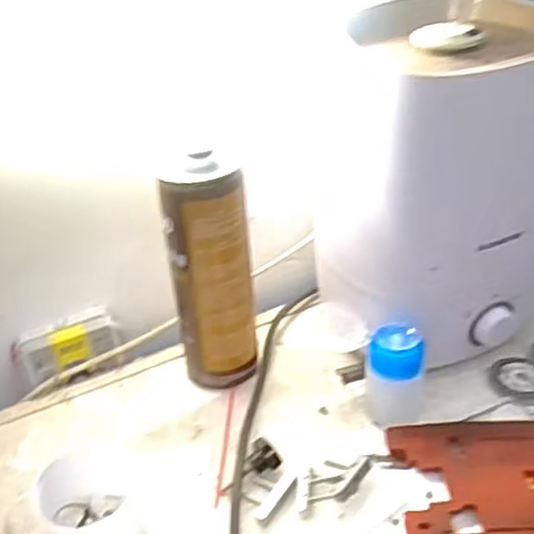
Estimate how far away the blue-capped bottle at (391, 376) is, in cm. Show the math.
Edge pixels: (395, 323), (395, 425)
Physical size ~ 7.7 cm
Apparent size = 425 - 323 = 102 px
Focal length ~ 660 px
Distance from the camera = focal length * physical size / apparent size = 660 * 7.7 / 102 = 49.8 cm
